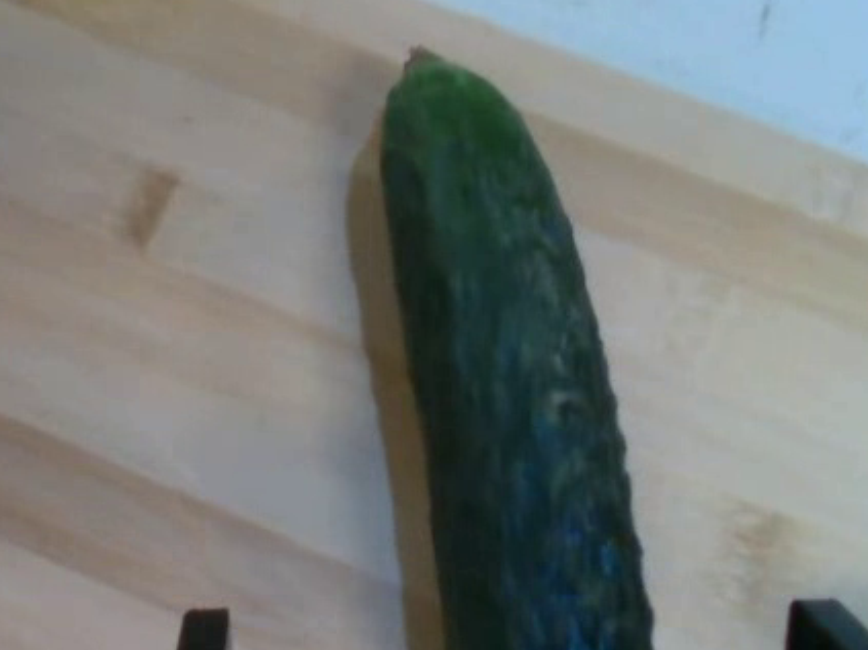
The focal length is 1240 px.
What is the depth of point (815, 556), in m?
0.26
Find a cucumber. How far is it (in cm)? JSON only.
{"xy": [526, 491], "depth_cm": 22.6}
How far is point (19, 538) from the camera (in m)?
0.26
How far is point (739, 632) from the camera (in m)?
0.25
